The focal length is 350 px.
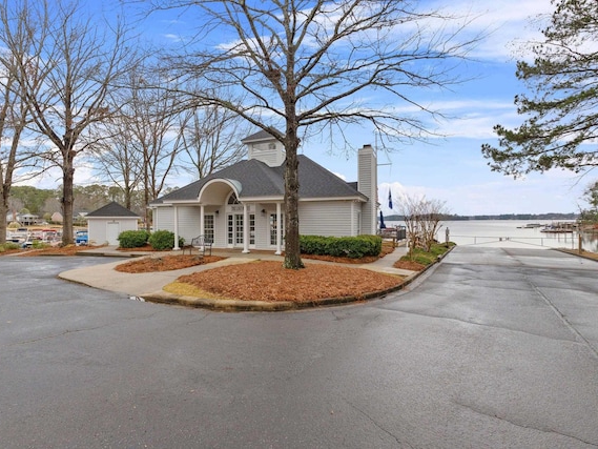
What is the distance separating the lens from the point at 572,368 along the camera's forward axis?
3.91 metres

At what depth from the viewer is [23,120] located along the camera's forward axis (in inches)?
771

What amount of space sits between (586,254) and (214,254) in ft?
67.0

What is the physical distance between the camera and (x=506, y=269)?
523 inches

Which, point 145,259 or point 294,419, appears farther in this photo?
point 145,259

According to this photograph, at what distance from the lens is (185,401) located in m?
3.01

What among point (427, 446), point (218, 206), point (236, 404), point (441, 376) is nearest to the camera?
point (427, 446)

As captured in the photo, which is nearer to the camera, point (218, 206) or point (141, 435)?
point (141, 435)

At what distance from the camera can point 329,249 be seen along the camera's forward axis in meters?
14.5

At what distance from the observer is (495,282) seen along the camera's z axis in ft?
33.3

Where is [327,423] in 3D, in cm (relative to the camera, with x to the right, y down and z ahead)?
(22, 154, 272)

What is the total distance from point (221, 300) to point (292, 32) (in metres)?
7.20

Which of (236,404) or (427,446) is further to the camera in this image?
(236,404)

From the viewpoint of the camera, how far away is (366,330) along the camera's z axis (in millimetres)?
5234

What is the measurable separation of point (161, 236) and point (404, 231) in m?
17.4

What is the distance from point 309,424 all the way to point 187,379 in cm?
142

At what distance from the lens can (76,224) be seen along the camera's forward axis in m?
59.8

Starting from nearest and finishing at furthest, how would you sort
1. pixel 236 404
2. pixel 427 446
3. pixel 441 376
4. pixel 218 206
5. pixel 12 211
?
pixel 427 446 → pixel 236 404 → pixel 441 376 → pixel 218 206 → pixel 12 211

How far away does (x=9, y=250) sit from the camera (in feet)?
62.9

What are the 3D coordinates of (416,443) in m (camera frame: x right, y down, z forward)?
(0.83, 1.55, 2.50)

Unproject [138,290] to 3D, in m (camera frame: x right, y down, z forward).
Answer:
(-3.69, 1.52, 7.88)

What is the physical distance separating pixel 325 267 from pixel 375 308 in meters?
3.67

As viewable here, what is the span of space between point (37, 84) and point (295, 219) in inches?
780
